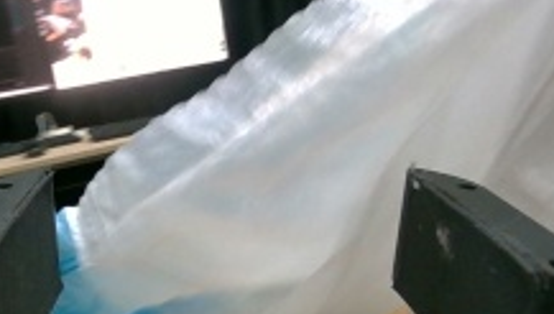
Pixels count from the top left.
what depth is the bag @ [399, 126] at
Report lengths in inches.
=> Around 5.9 in
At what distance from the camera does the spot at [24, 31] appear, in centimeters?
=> Around 161.6 cm
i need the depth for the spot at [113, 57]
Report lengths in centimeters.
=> Around 175.0 cm
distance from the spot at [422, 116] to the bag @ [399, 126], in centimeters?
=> Around 0.6 cm
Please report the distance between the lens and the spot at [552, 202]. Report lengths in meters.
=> Around 0.162 m
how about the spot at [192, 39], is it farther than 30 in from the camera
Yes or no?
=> Yes
